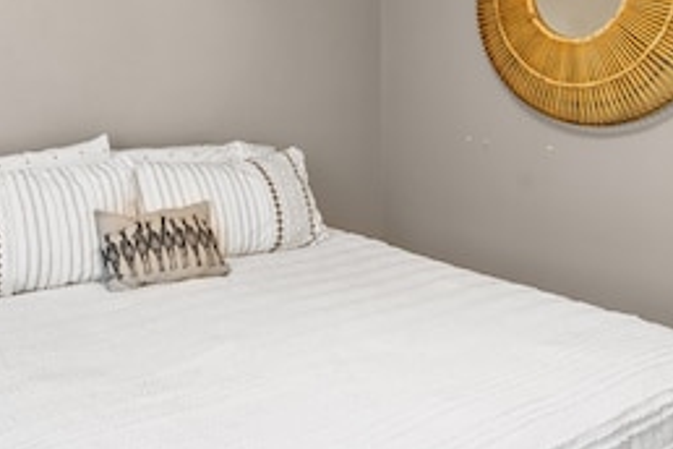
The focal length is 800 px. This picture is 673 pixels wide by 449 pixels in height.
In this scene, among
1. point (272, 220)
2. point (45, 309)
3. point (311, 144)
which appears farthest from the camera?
point (311, 144)

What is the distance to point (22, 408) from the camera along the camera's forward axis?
5.41 ft

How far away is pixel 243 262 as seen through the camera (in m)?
2.80

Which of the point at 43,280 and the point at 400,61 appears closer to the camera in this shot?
the point at 43,280

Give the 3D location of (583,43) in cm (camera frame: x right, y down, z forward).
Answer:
(95, -72, 319)

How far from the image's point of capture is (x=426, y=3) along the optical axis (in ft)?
12.3

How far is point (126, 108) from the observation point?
3126 mm

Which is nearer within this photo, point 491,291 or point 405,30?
point 491,291

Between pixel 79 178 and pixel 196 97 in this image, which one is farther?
pixel 196 97

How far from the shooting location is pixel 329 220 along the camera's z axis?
3.94 metres

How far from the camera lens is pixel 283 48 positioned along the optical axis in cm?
362

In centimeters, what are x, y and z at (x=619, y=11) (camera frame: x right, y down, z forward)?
(105, -81, 307)

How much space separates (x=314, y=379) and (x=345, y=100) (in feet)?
7.45

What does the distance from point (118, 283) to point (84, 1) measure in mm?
1169

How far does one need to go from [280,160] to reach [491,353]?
1352 millimetres

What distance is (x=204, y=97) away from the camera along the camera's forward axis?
133 inches

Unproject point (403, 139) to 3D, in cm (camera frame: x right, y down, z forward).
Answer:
(32, -43, 401)

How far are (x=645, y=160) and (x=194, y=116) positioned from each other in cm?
178

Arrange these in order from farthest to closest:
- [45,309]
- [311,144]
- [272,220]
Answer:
[311,144], [272,220], [45,309]

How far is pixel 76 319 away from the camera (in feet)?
7.22

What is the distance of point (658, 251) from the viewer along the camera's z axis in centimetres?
320

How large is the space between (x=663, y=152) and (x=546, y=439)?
1.79 meters

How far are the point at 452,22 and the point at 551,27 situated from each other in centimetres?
53
